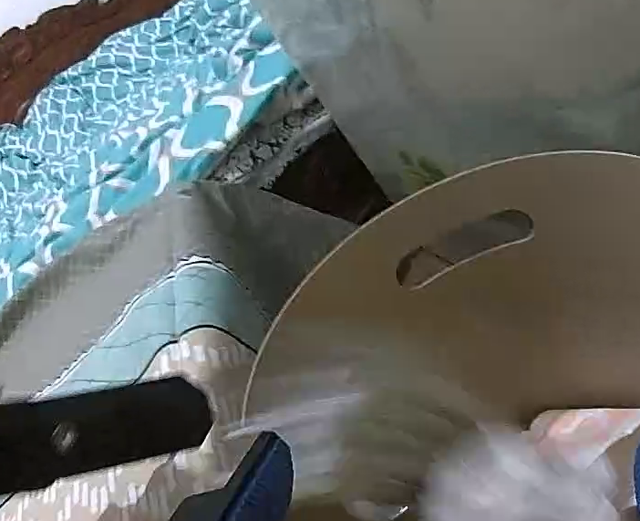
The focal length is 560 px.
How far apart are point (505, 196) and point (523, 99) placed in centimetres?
4.9

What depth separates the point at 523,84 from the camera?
246mm

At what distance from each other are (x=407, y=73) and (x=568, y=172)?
0.413 ft

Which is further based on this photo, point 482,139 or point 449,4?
point 482,139

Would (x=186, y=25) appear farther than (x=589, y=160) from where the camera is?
Yes

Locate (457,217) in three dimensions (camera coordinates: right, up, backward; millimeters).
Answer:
(68, 22, -274)

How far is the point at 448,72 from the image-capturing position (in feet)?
0.935

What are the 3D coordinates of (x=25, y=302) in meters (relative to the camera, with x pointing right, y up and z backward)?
(-0.309, -0.035, -0.523)

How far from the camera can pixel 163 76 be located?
1.586 metres

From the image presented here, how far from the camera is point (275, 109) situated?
0.547 m

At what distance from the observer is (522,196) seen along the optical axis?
257mm

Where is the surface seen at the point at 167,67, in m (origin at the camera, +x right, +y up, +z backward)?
(-0.530, 0.632, -1.748)

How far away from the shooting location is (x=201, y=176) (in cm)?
53.5

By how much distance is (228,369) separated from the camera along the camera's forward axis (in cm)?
24.0

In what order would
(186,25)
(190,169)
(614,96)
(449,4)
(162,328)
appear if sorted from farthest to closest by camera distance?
(186,25) → (190,169) → (162,328) → (449,4) → (614,96)

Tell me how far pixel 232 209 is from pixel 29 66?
2.051m

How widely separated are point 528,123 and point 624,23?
0.087 m

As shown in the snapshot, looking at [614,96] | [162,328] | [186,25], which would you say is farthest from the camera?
[186,25]

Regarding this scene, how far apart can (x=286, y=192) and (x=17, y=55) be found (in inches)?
80.37

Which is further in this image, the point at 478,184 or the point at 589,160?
the point at 478,184

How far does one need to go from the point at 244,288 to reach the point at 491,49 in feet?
0.649

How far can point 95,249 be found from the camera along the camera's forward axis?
1.651ft

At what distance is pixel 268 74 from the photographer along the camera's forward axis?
582 mm
